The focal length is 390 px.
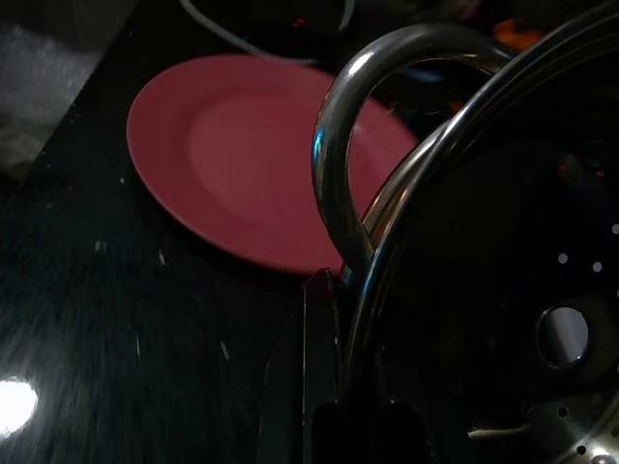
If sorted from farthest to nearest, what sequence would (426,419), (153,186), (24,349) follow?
(153,186) → (24,349) → (426,419)

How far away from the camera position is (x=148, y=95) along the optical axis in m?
0.26

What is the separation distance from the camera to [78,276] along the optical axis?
182 mm

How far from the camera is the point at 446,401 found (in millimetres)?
65

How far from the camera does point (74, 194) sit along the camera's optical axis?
211mm

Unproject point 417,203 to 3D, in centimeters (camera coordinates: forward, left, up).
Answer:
(6.8, -1.8, 0.3)

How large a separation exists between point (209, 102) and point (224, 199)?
0.300 feet

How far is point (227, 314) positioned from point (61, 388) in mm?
72

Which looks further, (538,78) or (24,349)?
(24,349)

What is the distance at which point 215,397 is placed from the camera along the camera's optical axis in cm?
16.6

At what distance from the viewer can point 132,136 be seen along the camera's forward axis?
0.23 m

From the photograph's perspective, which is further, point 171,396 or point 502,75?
point 171,396

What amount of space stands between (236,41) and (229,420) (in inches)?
12.85

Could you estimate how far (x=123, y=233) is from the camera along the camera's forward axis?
0.668 ft

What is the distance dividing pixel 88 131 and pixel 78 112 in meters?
0.02

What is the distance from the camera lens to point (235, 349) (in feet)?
0.60

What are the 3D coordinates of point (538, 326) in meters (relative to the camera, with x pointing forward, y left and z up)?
(0.137, -0.078, -0.036)

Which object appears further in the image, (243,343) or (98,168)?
(98,168)

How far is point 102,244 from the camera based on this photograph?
19.6cm

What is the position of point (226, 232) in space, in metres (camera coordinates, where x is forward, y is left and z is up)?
(0.218, 0.048, -0.005)

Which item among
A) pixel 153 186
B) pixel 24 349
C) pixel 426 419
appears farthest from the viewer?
pixel 153 186

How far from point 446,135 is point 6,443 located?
0.17m

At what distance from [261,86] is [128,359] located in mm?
232
